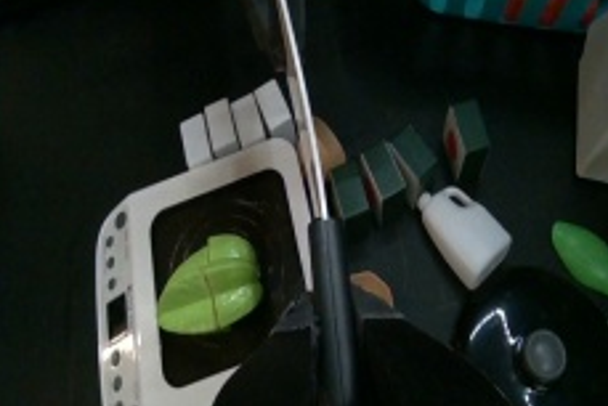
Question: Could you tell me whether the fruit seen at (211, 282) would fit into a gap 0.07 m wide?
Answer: Yes.

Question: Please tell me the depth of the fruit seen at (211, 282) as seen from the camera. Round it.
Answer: Around 28 cm.

